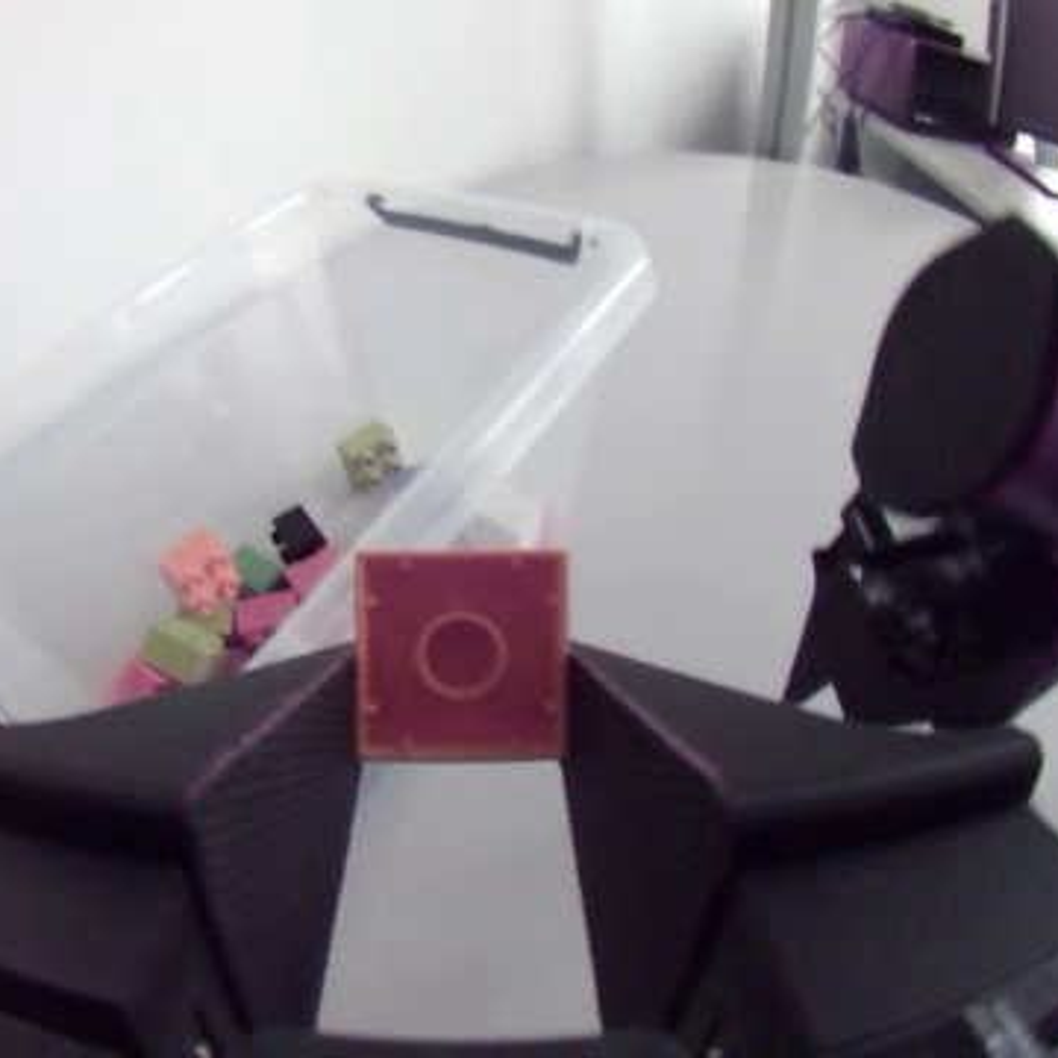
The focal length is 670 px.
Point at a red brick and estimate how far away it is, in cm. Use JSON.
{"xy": [462, 653], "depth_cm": 9.7}
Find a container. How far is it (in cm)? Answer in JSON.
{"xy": [612, 280], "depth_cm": 22.6}
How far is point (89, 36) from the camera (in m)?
0.36
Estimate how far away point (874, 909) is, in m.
0.03
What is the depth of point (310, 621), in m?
0.14
